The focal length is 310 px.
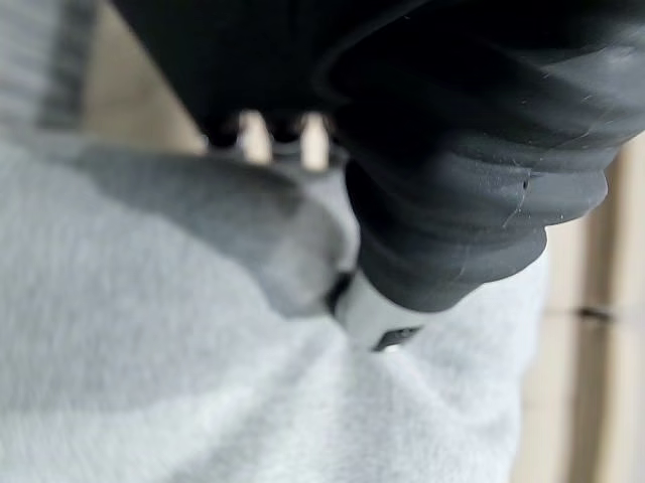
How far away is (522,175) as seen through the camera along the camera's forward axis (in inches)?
2.73

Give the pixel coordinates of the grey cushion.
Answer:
(203, 333)

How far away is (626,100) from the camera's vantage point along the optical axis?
6.3 cm

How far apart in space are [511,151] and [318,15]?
0.166 feet

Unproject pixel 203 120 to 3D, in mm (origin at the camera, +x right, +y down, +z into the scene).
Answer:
(-50, -56, 126)

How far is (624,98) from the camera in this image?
0.063 m

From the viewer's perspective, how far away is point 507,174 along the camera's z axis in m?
0.069

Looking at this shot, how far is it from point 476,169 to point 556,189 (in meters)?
0.018

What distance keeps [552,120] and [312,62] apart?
0.057 metres

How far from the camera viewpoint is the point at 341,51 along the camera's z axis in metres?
0.073

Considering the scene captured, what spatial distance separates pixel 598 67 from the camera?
53 mm

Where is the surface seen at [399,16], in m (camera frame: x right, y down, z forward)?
(0.013, -0.047, 0.060)

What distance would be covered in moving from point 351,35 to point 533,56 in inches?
1.42

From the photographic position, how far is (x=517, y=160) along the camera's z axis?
0.067 m

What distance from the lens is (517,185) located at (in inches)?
2.69
